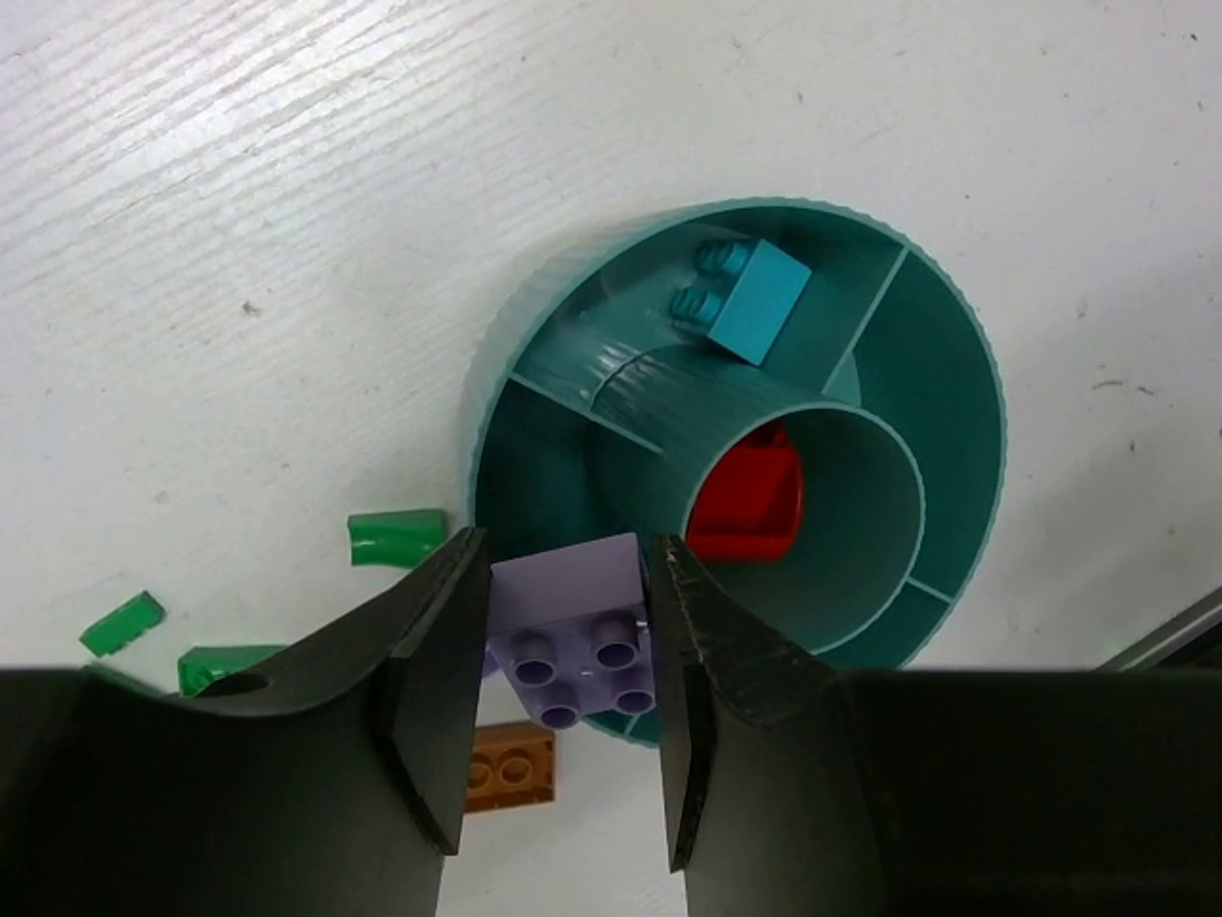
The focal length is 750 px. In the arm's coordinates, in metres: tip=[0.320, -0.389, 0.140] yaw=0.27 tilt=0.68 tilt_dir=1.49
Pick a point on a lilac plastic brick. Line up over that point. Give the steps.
Lilac plastic brick: pixel (569, 604)
Spot straight below the gripper: (569, 549)
Gap right in the picture ~ -0.002 m
Gap up in the picture ~ -0.008 m
Picture right, in the arm's axes = (cos(yaw), sin(yaw)) = (cos(0.27), sin(0.27)) = (0.964, 0.267)
Picture up, in the arm's axes = (-sin(yaw), cos(yaw)) = (-0.267, 0.964)
Move = gap right * picture right + gap up * picture up = -0.002 * (0.964, 0.267) + (-0.008) * (-0.267, 0.964) = (0.000, -0.008) m
Target = tip + move = (0.320, -0.389) + (0.000, -0.008) = (0.320, -0.397) m
Distance to move = sqrt(0.000**2 + (-0.008)**2) = 0.008 m
Lined up before moving (within 0.02 m)? 0.008 < 0.02, so yes
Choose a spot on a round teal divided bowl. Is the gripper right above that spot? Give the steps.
Round teal divided bowl: pixel (965, 413)
Spot straight below the gripper: (569, 549)
Gap right in the picture ~ 0.126 m
Gap up in the picture ~ 0.014 m
Picture right, in the arm's axes = (cos(yaw), sin(yaw)) = (cos(0.27), sin(0.27)) = (0.964, 0.267)
Picture up, in the arm's axes = (-sin(yaw), cos(yaw)) = (-0.267, 0.964)
Move = gap right * picture right + gap up * picture up = 0.126 * (0.964, 0.267) + 0.014 * (-0.267, 0.964) = (0.118, 0.047) m
Target = tip + move = (0.320, -0.389) + (0.118, 0.047) = (0.438, -0.342) m
Distance to move = sqrt(0.118**2 + 0.047**2) = 0.127 m
Lined up (within 0.02 m)? 0.127 >= 0.02, so no
